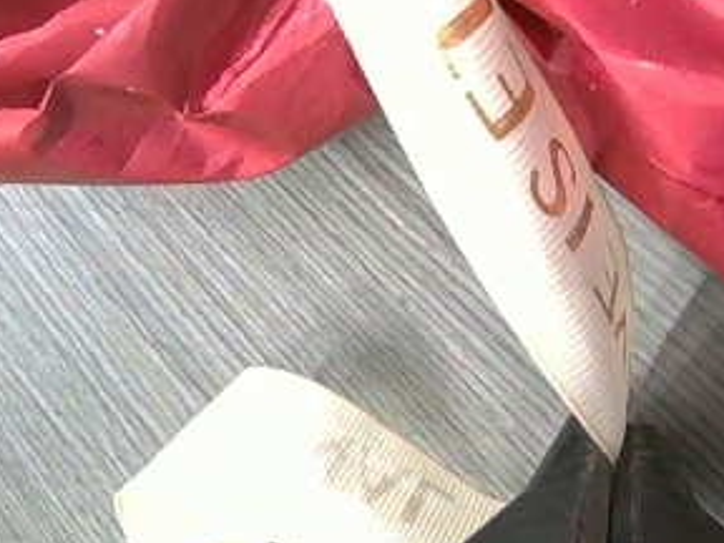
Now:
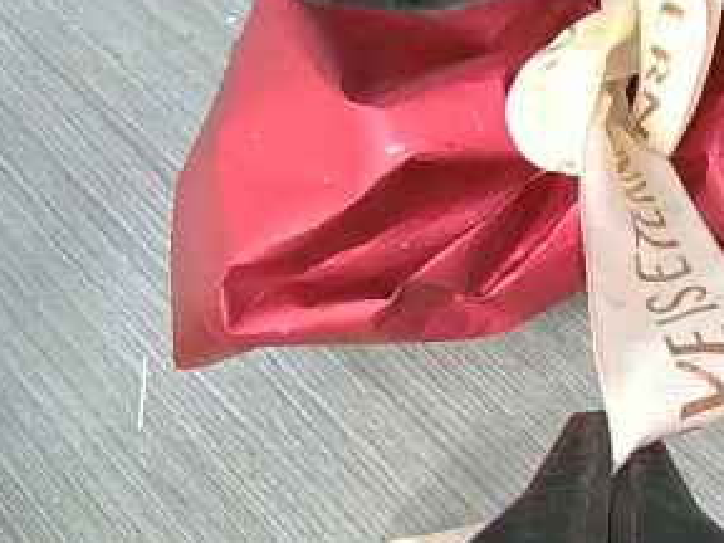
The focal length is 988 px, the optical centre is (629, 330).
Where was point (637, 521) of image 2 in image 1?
on the gripper
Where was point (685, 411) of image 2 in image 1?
moved
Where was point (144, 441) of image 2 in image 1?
out of view
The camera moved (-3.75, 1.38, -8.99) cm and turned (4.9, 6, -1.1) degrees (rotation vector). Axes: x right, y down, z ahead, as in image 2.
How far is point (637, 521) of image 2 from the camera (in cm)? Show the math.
In image 1: it moves with the camera, so can't triangulate
Depth by eye ~ 10.1 cm
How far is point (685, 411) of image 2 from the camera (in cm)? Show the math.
In image 1: it moved, so can't triangulate
Depth by eye ~ 12.6 cm
